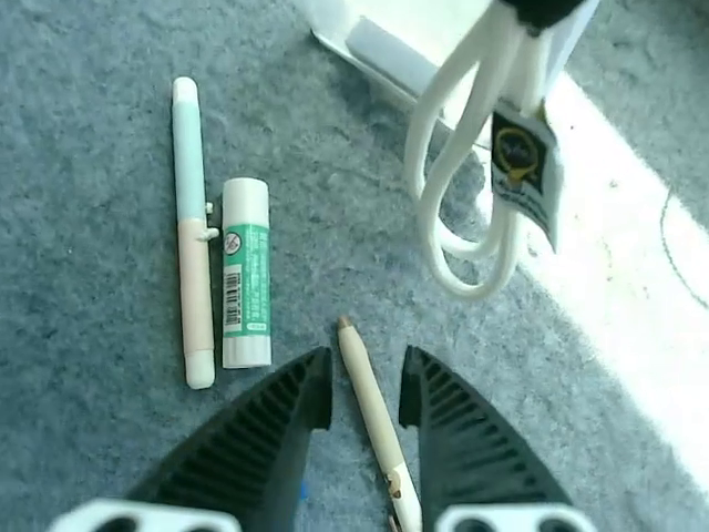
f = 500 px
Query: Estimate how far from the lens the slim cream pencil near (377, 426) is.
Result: Around 0.212 metres.
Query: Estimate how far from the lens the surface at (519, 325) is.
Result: Around 0.241 metres.
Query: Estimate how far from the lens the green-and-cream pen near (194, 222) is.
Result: Around 0.213 metres.
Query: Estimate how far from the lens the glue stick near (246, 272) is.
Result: Around 0.204 metres.
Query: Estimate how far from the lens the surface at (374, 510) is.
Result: Around 0.209 metres.
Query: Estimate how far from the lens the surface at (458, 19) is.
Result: Around 0.276 metres.
